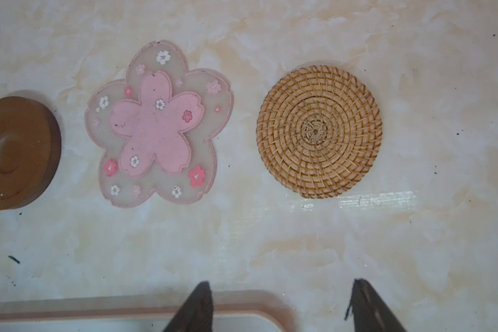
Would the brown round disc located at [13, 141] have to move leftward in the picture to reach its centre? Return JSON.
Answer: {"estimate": "no"}
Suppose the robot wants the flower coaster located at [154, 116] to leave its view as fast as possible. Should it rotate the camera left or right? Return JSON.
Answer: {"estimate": "right"}
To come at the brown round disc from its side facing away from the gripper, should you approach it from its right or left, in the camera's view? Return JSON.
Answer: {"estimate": "left"}
